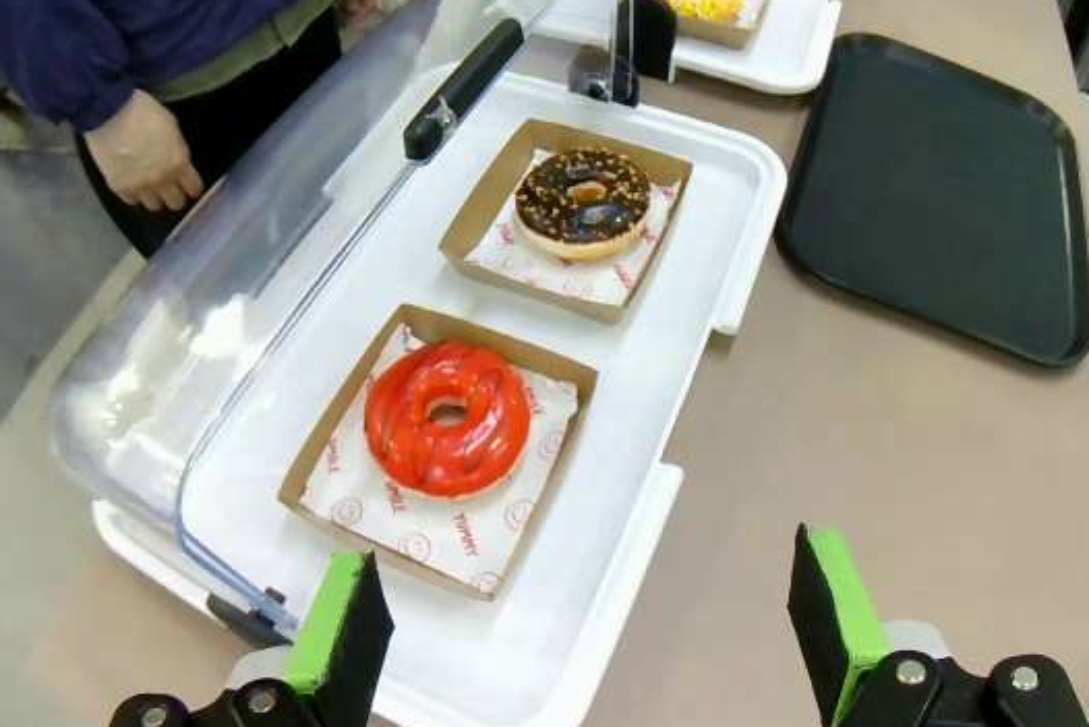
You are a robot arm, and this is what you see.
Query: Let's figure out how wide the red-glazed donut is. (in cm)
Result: 9.1
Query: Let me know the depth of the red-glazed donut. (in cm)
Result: 39.0
